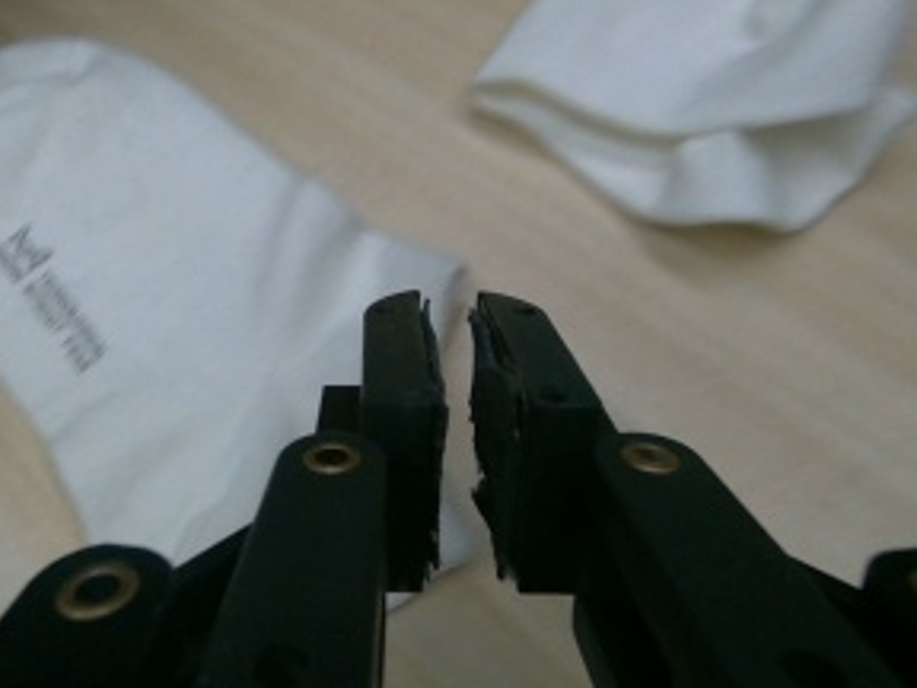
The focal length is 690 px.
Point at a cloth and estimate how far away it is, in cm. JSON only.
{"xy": [686, 65], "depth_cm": 15.6}
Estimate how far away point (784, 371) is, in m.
0.132
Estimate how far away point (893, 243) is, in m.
0.144
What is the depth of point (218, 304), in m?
0.148
